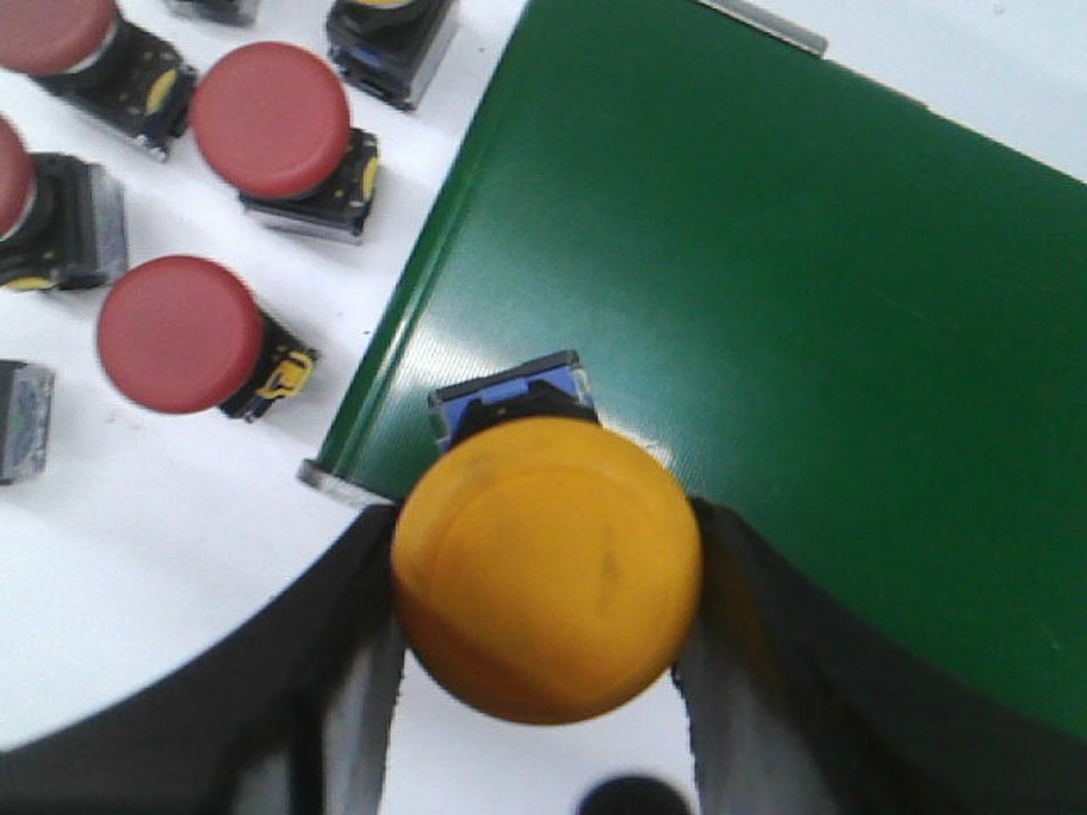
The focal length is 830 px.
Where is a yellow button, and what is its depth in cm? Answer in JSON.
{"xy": [547, 569], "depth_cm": 10.1}
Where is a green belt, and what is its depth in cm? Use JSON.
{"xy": [800, 340], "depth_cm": 22.0}
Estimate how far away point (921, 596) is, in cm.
21.9
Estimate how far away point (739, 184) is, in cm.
22.1
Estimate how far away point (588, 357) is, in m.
0.21
